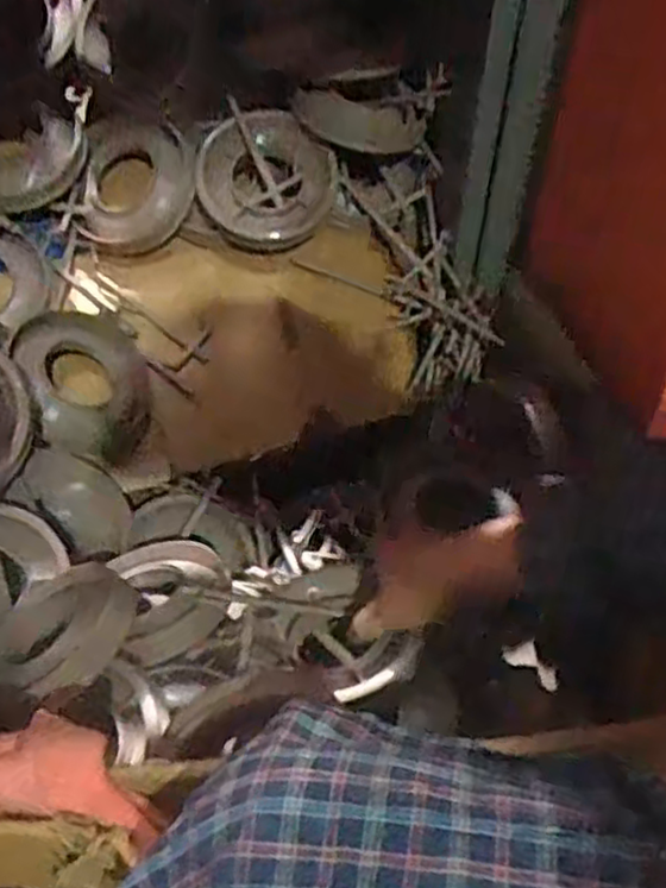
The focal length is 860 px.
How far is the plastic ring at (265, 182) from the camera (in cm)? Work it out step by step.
Endpoints: (264, 110), (264, 253)
Physical size ≈ 13.1 cm
Apparent size = 253 - 110 = 143 px
Depth = focal length · physical size / apparent size = 860 · 13.1 / 143 = 78.8 cm
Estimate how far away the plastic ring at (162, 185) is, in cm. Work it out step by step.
Endpoints: (133, 120), (133, 255)
Physical size ≈ 12.3 cm
Apparent size = 255 - 120 = 135 px
Depth = focal length · physical size / apparent size = 860 · 12.3 / 135 = 78.4 cm
